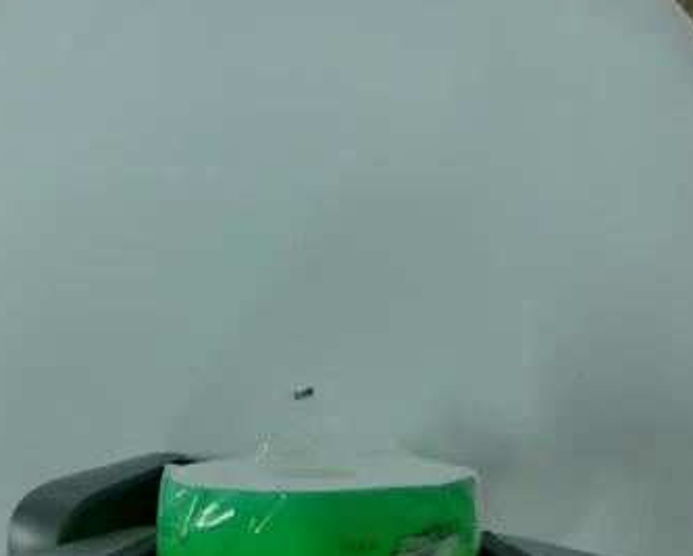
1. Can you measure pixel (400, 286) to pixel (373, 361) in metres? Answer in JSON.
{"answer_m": 0.042}
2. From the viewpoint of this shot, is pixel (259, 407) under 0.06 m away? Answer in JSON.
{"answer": false}
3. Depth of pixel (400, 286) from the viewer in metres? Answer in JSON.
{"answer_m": 0.165}
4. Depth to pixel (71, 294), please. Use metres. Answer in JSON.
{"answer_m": 0.150}
